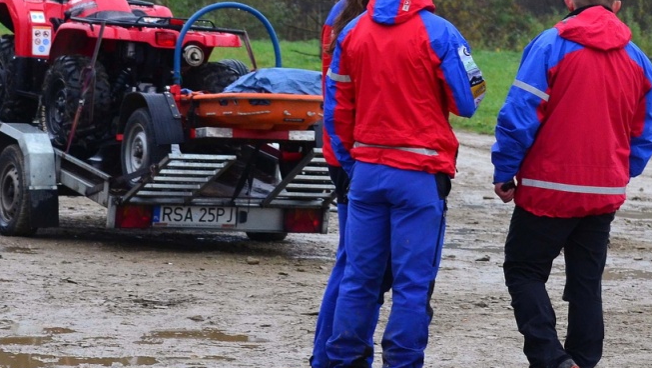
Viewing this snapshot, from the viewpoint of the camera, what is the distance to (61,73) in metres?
20.9

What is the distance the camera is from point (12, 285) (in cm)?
1650

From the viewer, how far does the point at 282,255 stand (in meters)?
20.7

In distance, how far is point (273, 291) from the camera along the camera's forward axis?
55.7ft

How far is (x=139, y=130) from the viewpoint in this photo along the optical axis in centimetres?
1923

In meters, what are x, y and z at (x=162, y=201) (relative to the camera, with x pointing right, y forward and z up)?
(-1.15, 19.16, -0.12)

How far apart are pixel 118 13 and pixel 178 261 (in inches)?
111

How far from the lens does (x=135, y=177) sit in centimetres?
1907

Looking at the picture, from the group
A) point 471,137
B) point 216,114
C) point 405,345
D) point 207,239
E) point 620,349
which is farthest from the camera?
point 471,137

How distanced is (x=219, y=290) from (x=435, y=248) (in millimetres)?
6458

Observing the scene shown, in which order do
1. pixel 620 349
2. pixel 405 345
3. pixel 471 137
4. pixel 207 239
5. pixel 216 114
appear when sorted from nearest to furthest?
pixel 405 345, pixel 620 349, pixel 216 114, pixel 207 239, pixel 471 137

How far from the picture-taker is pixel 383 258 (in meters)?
10.8

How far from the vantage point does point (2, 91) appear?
75.3 ft

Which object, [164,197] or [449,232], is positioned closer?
[164,197]

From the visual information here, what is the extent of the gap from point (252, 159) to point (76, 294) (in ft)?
11.5

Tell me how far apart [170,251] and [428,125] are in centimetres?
1027

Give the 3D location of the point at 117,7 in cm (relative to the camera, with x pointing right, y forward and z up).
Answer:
(-166, 2172, 140)

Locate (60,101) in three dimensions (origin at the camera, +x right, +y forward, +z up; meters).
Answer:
(-2.06, 21.13, 0.64)

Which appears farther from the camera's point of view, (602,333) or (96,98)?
(96,98)

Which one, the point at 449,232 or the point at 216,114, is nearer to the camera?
the point at 216,114

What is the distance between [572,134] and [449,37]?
86cm

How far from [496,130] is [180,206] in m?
8.34

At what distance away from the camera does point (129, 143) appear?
1950 cm
